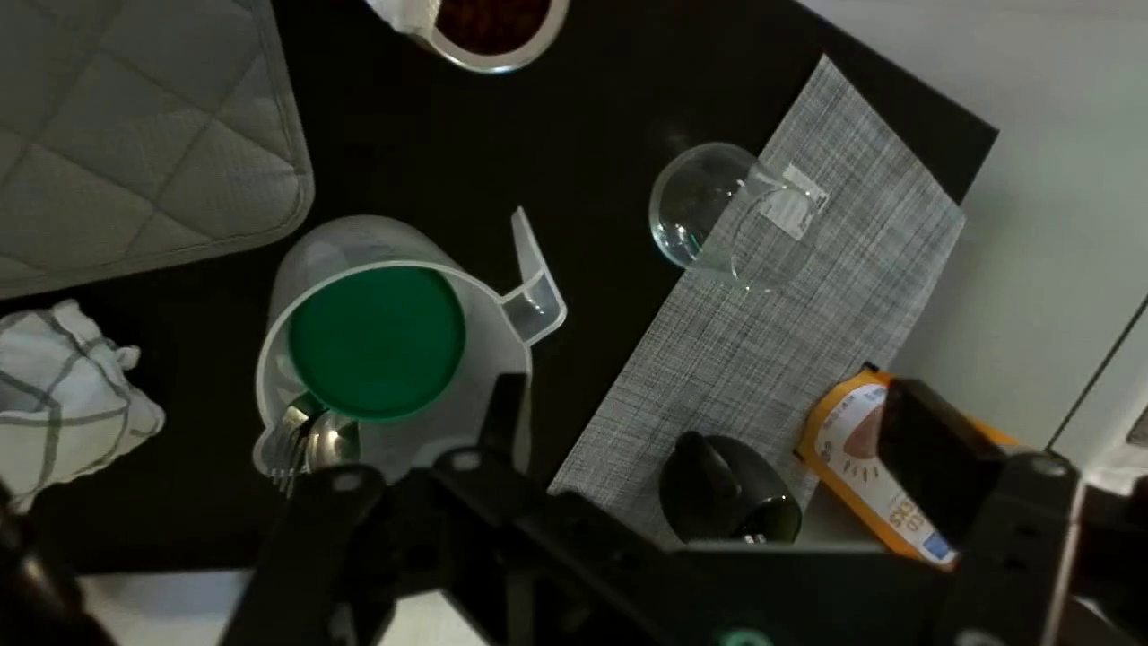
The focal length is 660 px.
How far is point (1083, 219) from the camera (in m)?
0.669
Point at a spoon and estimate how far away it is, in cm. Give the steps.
Position in the image: (333, 442)
Edge pixels: (308, 441), (359, 441)
Apparent span = 359 - 308 = 51 px
Real span ~ 2.7 cm
Depth = focal length * real span / apparent span = 660 * 2.7 / 51 = 34.9 cm
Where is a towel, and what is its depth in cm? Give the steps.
Position in the image: (77, 415)
Edge pixels: (30, 312), (92, 471)
Apparent span = sqrt((92 - 30)**2 + (471 - 312)**2) = 171 px
Real span ~ 8.7 cm
Depth = focal length * real span / apparent span = 660 * 8.7 / 171 = 33.6 cm
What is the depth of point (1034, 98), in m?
0.650
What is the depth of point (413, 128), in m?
0.390
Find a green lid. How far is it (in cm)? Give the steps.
Position in the image: (377, 337)
Edge pixels: (297, 370), (462, 319)
Apparent span = sqrt((462 - 297)**2 + (370 - 319)**2) = 173 px
Real span ~ 8.4 cm
Depth = focal length * real span / apparent span = 660 * 8.4 / 173 = 32.0 cm
